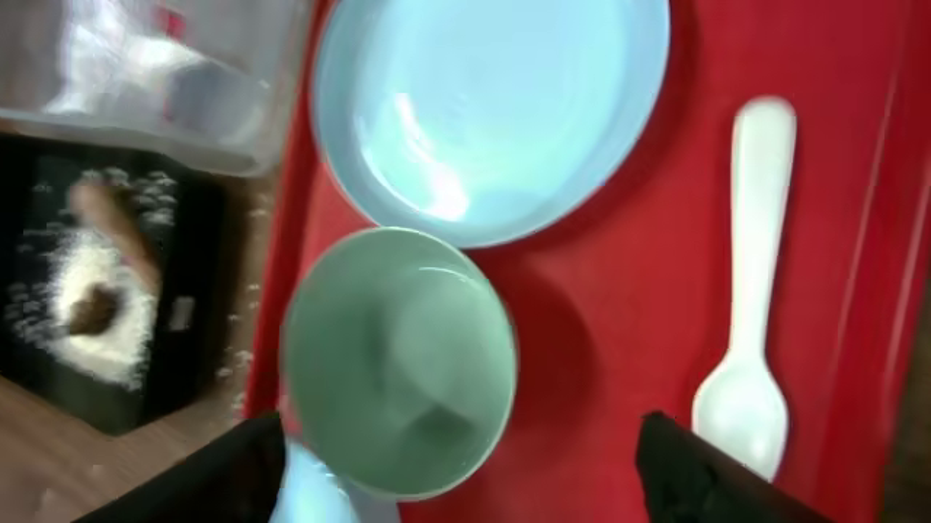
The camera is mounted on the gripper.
- lateral move to align with the mint bowl at (396, 363) (inches; count right as positive): -1.4
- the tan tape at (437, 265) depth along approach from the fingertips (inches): no tan tape in this image
- white spoon in view: yes
- red tray pixel: (582, 291)
